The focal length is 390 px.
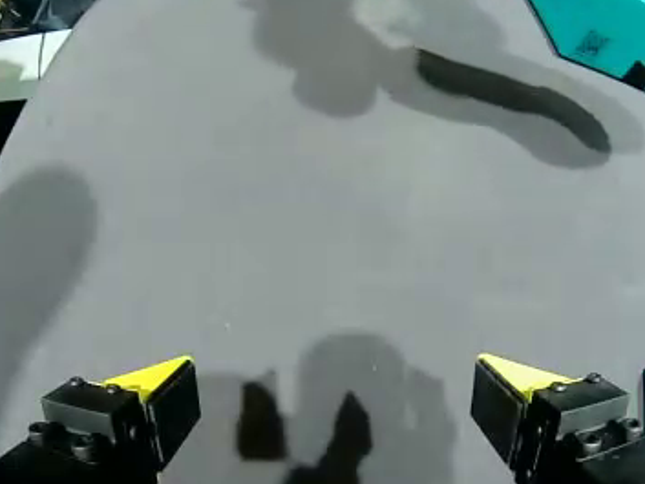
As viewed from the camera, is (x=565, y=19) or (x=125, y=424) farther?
(x=565, y=19)

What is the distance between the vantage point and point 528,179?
0.31 m

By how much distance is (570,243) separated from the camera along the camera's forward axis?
29.3 centimetres

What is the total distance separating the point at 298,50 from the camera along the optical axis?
1.143ft

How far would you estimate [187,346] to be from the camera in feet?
0.78

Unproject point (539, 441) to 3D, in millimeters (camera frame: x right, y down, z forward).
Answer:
(46, 43, 65)

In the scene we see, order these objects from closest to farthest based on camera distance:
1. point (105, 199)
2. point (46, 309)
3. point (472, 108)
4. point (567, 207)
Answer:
1. point (46, 309)
2. point (105, 199)
3. point (567, 207)
4. point (472, 108)

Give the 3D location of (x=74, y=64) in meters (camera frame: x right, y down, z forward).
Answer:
(-0.269, -0.185, 0.321)

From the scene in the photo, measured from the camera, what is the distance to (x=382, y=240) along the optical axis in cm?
27.9

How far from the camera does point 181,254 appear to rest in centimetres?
26.1

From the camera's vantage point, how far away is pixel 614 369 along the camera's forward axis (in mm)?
251

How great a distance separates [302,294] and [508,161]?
22.1cm

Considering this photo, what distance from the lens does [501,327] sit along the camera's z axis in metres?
0.26

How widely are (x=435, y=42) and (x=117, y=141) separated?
13.37 inches

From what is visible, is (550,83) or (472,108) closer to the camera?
(472,108)

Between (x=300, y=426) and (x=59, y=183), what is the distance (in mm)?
268

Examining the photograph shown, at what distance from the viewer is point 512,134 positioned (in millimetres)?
334

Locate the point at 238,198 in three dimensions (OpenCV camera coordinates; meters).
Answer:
(-0.062, -0.032, 0.281)

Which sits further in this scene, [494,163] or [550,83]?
[550,83]

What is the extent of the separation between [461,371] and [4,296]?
0.35 meters

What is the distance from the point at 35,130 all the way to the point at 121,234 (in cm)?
16.4

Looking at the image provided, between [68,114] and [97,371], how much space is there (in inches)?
9.37

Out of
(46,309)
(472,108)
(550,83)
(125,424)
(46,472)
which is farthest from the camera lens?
(550,83)
